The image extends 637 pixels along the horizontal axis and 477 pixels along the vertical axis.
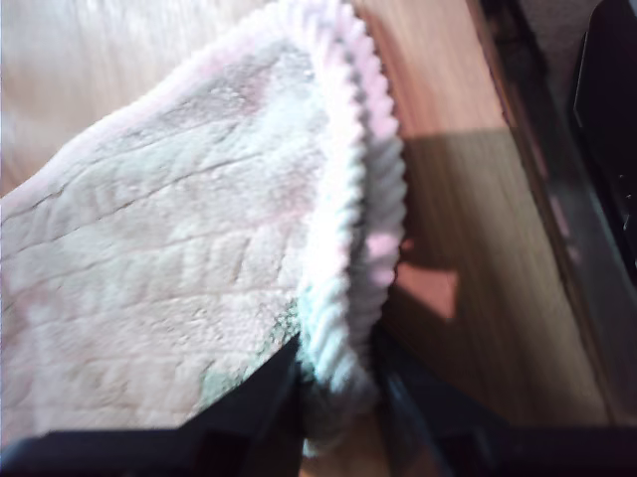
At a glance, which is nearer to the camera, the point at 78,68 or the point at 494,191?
the point at 494,191

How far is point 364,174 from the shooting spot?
113 mm

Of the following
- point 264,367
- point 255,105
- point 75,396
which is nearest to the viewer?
point 264,367

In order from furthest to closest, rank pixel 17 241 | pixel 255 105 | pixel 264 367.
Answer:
pixel 17 241, pixel 255 105, pixel 264 367

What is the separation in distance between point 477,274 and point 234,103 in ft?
0.31

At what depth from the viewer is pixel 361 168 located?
0.368 feet

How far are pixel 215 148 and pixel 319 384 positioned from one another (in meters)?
0.09

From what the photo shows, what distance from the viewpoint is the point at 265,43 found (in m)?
0.14

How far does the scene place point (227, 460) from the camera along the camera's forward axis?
6.5 centimetres

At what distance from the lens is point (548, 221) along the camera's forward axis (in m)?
0.11

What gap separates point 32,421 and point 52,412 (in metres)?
0.02

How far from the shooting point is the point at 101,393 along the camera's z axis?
189mm

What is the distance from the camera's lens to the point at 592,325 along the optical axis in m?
0.10

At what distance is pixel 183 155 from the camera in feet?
0.53

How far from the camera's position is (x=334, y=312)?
0.10 meters

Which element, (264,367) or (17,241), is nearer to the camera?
(264,367)

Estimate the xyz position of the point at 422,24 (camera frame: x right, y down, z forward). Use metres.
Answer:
(0.027, -0.061, 0.125)

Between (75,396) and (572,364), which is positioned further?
(75,396)

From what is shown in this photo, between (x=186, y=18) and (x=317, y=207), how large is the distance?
11.0 centimetres

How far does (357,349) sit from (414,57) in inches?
3.21

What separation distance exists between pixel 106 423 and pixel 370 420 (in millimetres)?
124

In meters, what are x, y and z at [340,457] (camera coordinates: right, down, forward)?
(0.005, 0.066, 0.139)

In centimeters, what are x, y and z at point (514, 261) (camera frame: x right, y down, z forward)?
(4.7, 0.4, 11.2)
